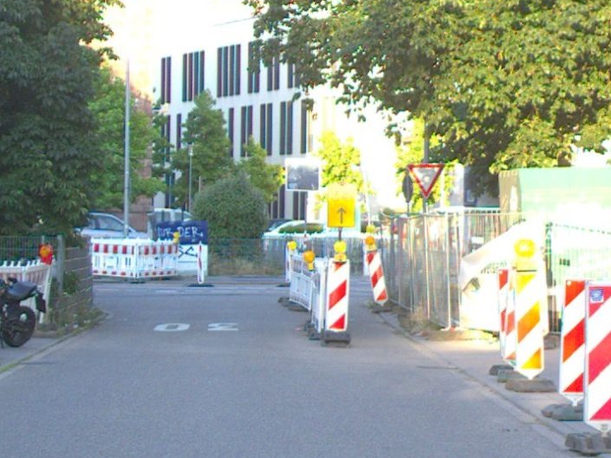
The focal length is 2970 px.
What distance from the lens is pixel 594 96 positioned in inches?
1859

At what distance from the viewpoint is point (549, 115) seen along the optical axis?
175ft

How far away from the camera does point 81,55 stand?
4966 centimetres

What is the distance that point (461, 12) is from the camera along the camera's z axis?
4698cm

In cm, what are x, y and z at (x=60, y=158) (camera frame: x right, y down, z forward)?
(-408, -117, 4936)

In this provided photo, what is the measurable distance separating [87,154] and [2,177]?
7.38ft

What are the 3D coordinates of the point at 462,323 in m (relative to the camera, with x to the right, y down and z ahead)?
(2.58, 1.54, 48.95)

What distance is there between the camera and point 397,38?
4808 cm

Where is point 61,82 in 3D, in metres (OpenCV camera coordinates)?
(-4.05, -2.41, 49.29)

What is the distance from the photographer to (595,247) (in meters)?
45.4

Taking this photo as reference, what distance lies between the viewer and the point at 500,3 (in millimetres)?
49091

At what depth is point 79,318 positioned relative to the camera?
4917cm

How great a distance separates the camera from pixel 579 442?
970 inches
